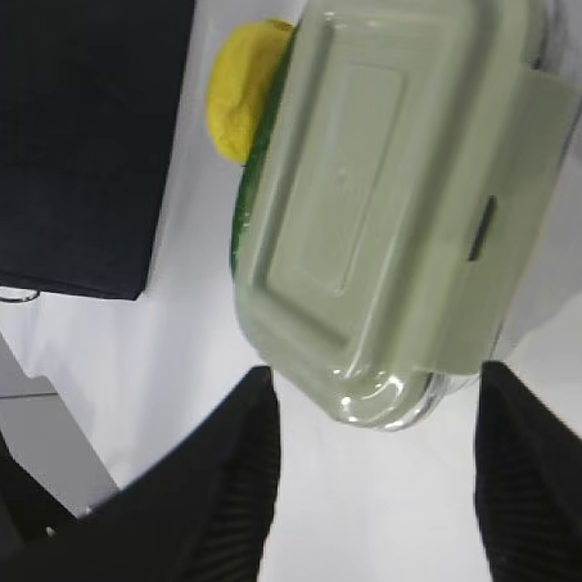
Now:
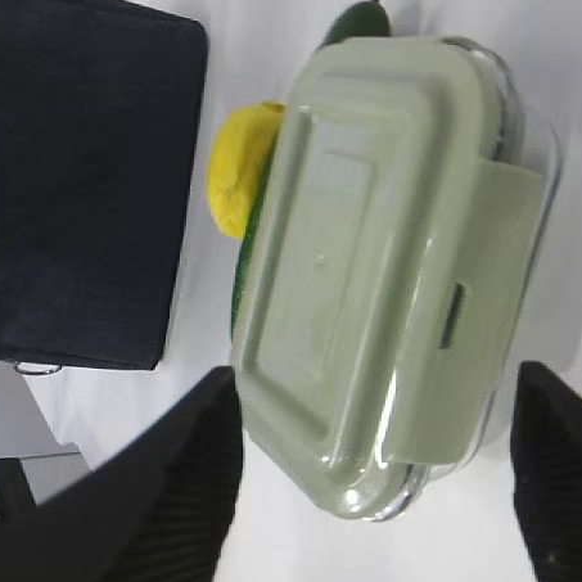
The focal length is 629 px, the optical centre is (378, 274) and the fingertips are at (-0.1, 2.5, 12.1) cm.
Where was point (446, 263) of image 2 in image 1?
[480, 176]
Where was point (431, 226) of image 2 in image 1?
[466, 138]
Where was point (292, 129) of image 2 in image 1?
[312, 38]
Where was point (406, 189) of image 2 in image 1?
[442, 98]
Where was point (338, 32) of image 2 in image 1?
out of view
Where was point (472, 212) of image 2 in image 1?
[509, 122]
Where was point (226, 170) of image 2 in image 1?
[229, 88]
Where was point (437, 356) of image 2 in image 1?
[465, 268]
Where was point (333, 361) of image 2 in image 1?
[354, 275]
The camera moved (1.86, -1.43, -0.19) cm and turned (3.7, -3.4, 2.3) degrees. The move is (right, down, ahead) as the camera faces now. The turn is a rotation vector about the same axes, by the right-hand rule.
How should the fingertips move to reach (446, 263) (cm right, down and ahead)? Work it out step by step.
In image 1: (480, 176)
Lens distortion: small
Corrected for the turn = (480, 176) rotated by (-3.7, 3.4, -2.3) degrees = (514, 212)
Parallax in x = 514 - 446 = 68 px
Pixels from centre = 514 - 378 = 136 px
Depth = (focal length × move right - pixels from centre × move ahead) / parallax = (629 × 1.86 - 136 × (-0.19)) / 68 = (1169.94 - (-25.84)) / 68 = 1195.78 / 68 = 17.6 cm
Right of the camera = (x - centre x) × depth / focal length = (446 - 378) × 17.6 / 629 = 1.9 cm
Down from the camera = (y - centre y) × depth / focal length = (263 - 274) × 17.6 / 629 = -0.3 cm
Offset = (right, down, depth) - fingertips = (1.9, -0.3, 17.6) - (-0.1, 2.5, 12.1) = (2.0, -2.8, 5.5) cm
Would the fingertips close on that exact spot? no
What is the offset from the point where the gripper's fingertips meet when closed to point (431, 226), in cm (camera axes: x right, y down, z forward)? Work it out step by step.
In image 1: (466, 138)
Lens distortion: small
Corrected for the turn = (466, 138) rotated by (-3.7, 3.4, -2.3) degrees = (498, 175)
Parallax in x = 498 - 431 = 67 px
Pixels from centre = 498 - 378 = 120 px
Depth = (focal length × move right - pixels from centre × move ahead) / parallax = (629 × 1.86 - 120 × (-0.19)) / 67 = (1169.94 - (-22.8)) / 67 = 1192.74 / 67 = 17.8 cm
Right of the camera = (x - centre x) × depth / focal length = (431 - 378) × 17.8 / 629 = 1.5 cm
Down from the camera = (y - centre y) × depth / focal length = (226 - 274) × 17.8 / 629 = -1.4 cm
Offset = (right, down, depth) - fingertips = (1.5, -1.4, 17.8) - (-0.1, 2.5, 12.1) = (1.6, -3.9, 5.7) cm
Would the fingertips close on that exact spot? no
